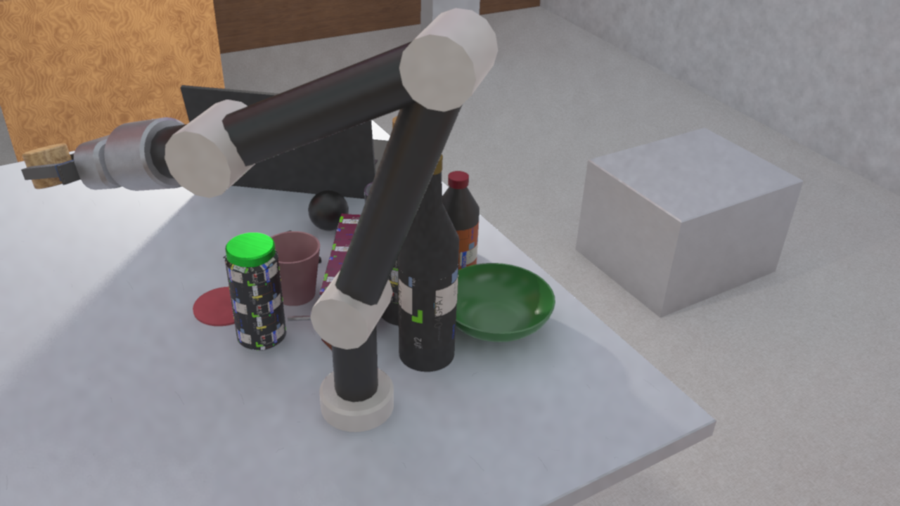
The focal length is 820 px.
**Tell me how far it is between the bottle at (428,284) and the cup at (299,272). [m]**
0.24m

**How far does the cup at (299,272) lie from the point of view of this shot? [m]**
1.15m

**Report the depth value at the bottle at (428,284). [m]**
1.00m

**Identify the one closer to the camera: the ball at (327,209) or pixel (848,284).**
The ball at (327,209)

